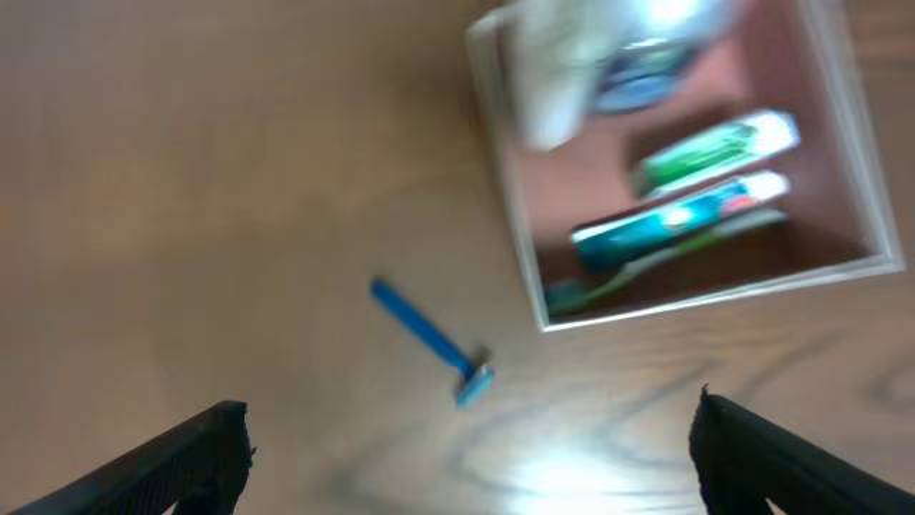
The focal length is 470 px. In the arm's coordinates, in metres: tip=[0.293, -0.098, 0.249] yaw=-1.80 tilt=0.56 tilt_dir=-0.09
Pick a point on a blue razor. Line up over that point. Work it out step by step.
Blue razor: at (478, 374)
Going straight down, the gripper lands at: (489, 337)
Offset right in the picture ≈ -0.009 m
Offset up in the picture ≈ -0.028 m
Picture right, in the arm's axes = (cos(yaw), sin(yaw)) = (cos(-1.80), sin(-1.80)) = (-0.227, -0.974)
Picture up, in the arm's axes = (-sin(yaw), cos(yaw)) = (0.974, -0.227)
Move = offset right × picture right + offset up × picture up = -0.009 × (-0.227, -0.974) + (-0.028) × (0.974, -0.227) = (-0.025, 0.015) m
Target = tip + move = (0.293, -0.098) + (-0.025, 0.015) = (0.268, -0.083) m
Length of the move = √((-0.025)² + 0.015²) = 0.029 m
Lined up before moving (within 0.02 m)? 0.029 ≥ 0.02, so no
